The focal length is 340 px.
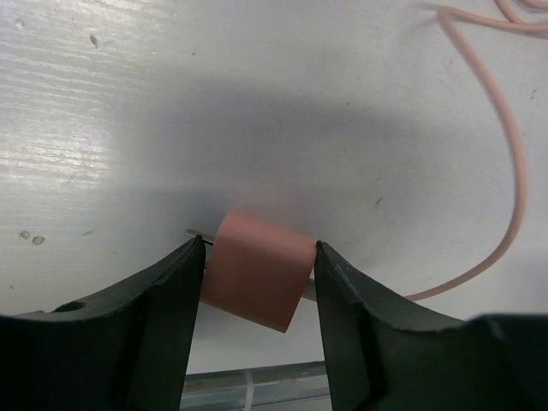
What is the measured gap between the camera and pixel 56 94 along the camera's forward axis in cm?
12.4

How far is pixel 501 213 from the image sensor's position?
0.215 m

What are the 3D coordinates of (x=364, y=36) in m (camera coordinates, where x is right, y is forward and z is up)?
(0.041, 0.149, 0.077)

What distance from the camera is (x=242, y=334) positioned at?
7.47 inches

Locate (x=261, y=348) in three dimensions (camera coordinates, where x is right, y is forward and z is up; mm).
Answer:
(-7, 197, -83)

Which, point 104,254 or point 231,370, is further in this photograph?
point 231,370

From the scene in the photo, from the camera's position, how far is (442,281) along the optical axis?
22.1 centimetres

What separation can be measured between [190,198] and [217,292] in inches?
1.74

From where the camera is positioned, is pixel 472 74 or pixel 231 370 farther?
pixel 231 370

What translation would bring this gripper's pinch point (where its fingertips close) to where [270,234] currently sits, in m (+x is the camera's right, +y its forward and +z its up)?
(0.005, -0.009, 0.007)

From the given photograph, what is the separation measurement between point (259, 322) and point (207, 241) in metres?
0.045

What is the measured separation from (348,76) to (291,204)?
0.066m

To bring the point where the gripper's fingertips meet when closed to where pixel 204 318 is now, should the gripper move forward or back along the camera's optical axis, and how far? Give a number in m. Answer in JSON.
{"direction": "forward", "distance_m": 0.029}

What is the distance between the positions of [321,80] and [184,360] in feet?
0.419

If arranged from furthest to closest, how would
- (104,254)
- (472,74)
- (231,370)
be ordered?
(231,370) > (472,74) > (104,254)

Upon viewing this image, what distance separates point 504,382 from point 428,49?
165mm

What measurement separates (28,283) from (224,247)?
0.296ft

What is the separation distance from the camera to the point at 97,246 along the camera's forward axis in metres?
0.148

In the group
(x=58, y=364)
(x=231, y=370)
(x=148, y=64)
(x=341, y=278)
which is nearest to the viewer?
(x=58, y=364)

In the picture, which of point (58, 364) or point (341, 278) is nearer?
point (58, 364)

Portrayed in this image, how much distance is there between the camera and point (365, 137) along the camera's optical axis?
6.59 inches

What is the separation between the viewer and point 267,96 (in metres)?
0.146

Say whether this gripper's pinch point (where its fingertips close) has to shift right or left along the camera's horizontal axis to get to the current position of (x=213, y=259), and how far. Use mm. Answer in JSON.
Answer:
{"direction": "left", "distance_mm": 18}

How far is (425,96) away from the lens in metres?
0.169

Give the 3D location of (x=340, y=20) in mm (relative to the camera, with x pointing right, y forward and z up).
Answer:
(29, 144, 81)

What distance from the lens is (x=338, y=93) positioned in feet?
0.509

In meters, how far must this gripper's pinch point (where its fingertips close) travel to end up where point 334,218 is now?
0.050
